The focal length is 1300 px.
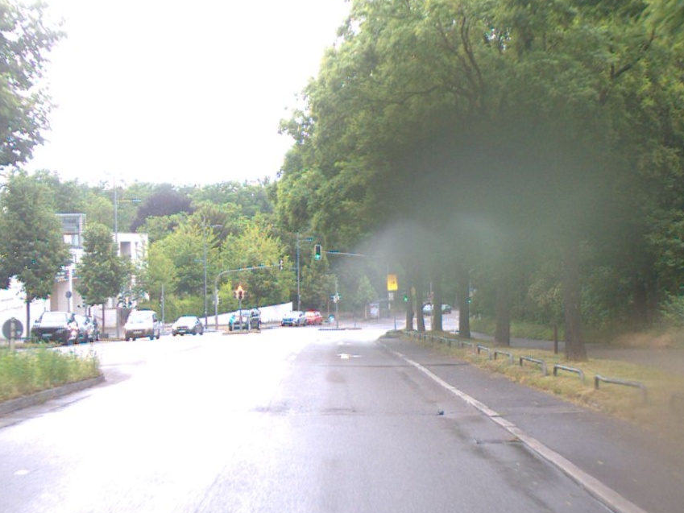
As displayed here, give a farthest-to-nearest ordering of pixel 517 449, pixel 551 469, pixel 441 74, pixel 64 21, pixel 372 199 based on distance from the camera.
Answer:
1. pixel 372 199
2. pixel 441 74
3. pixel 64 21
4. pixel 517 449
5. pixel 551 469

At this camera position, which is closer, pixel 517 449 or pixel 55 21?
pixel 517 449

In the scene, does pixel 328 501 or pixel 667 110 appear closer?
pixel 328 501

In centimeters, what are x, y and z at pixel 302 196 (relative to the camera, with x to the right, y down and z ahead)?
(-135, -198, 4501)

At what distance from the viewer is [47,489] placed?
10.8 m

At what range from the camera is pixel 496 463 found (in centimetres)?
1233

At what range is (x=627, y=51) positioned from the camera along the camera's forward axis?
26806mm

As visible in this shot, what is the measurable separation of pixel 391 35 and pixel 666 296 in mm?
15583

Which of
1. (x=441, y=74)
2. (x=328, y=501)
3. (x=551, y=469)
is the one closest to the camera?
(x=328, y=501)

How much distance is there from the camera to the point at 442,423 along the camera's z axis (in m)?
16.9

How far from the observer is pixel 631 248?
1593 inches

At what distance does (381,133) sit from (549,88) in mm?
13035

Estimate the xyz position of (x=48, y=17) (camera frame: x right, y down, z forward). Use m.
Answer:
(-4.43, -3.45, 19.81)

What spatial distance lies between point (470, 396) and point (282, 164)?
2866cm

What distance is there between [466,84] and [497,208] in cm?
1201

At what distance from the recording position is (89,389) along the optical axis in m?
23.6

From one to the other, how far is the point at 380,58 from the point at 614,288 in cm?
2191

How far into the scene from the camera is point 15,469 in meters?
11.9

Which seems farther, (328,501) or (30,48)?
(30,48)

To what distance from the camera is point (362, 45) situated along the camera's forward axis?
27.6 metres

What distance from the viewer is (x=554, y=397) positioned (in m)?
20.3

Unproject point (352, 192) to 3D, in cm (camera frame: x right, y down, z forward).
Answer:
(36, -207, 4391)

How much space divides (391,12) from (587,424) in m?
12.3
